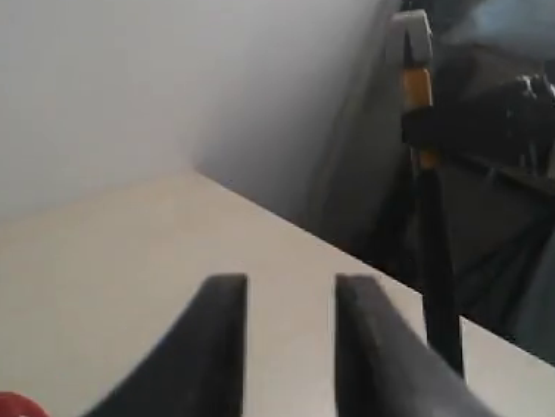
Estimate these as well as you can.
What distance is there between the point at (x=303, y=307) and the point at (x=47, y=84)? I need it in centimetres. I'd say 38.0 centimetres.
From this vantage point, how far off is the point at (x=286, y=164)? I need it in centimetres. I'd say 144.0 centimetres.
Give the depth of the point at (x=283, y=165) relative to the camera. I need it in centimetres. Its depth is about 143.0 centimetres.
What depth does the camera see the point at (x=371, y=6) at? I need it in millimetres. Looks like 1433 millimetres.
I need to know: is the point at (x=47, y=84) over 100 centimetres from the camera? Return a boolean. false
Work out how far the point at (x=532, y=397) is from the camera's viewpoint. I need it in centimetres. Estimated at 83.5 centimetres.
